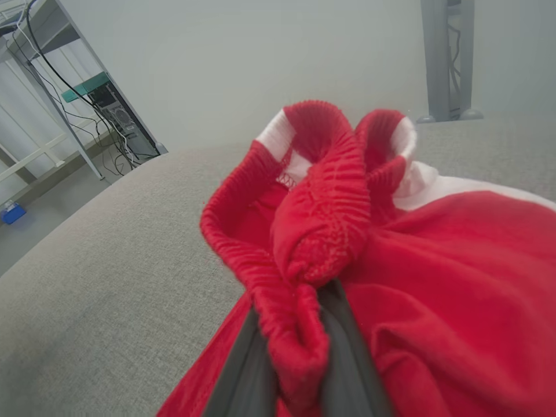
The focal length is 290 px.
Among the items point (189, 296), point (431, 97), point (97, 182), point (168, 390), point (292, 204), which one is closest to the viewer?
point (292, 204)

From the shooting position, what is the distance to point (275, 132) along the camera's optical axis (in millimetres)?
118

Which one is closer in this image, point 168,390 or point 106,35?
point 168,390

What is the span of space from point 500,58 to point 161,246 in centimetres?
56.4

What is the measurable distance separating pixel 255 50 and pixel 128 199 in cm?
44.8

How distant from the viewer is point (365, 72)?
0.565 meters

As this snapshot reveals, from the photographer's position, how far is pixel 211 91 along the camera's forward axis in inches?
32.17

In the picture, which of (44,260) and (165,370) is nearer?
(165,370)

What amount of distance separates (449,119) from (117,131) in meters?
1.545

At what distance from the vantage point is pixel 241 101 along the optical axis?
78.6 cm

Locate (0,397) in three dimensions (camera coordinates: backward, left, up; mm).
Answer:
(-210, 215, -145)

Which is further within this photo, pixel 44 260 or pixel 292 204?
pixel 44 260

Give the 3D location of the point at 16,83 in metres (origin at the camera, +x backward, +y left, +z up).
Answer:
(-1.865, 1.627, 0.779)

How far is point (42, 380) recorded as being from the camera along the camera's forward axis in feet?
0.667

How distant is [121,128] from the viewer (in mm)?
1515

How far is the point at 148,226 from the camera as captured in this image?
319mm

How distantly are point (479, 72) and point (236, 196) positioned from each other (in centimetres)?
54.7

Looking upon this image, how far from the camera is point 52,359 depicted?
21.6 centimetres

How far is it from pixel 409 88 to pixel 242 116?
0.444 meters

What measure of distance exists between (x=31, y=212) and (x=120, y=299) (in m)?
2.058

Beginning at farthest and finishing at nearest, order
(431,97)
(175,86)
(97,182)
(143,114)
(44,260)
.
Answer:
(97,182), (143,114), (175,86), (431,97), (44,260)

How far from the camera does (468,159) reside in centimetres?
20.5

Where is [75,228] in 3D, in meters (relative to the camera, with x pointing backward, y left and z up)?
(-0.432, 0.298, -0.030)
